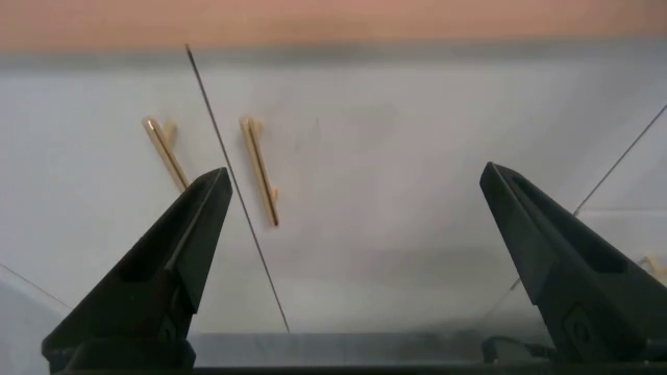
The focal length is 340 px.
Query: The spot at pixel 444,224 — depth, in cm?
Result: 44.0 centimetres
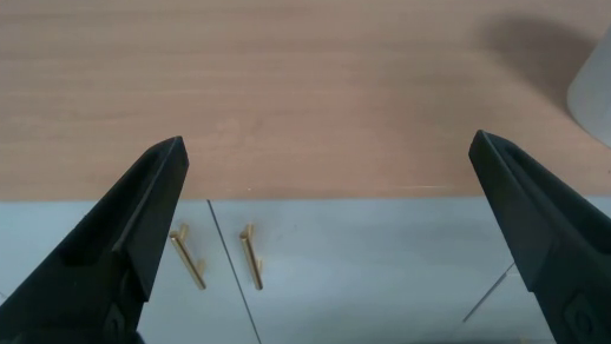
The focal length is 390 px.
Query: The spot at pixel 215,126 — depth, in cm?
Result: 43.9 centimetres
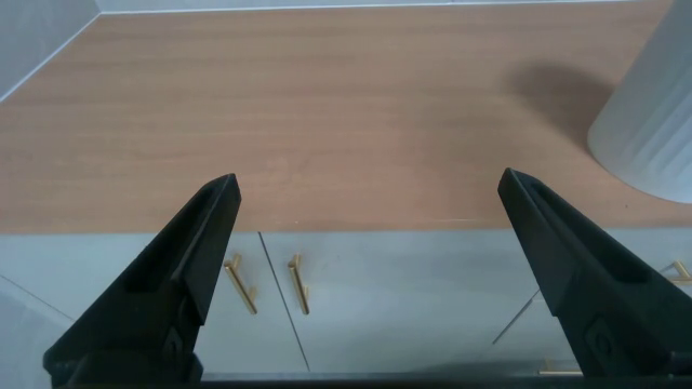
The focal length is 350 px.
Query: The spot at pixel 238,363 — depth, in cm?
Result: 105.5 centimetres
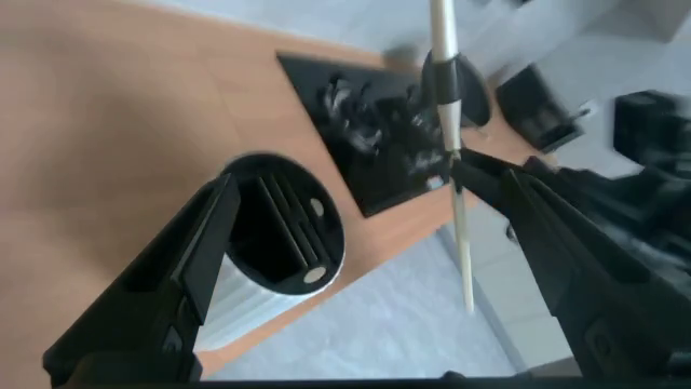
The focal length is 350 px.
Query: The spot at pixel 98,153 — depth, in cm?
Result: 42.8 centimetres
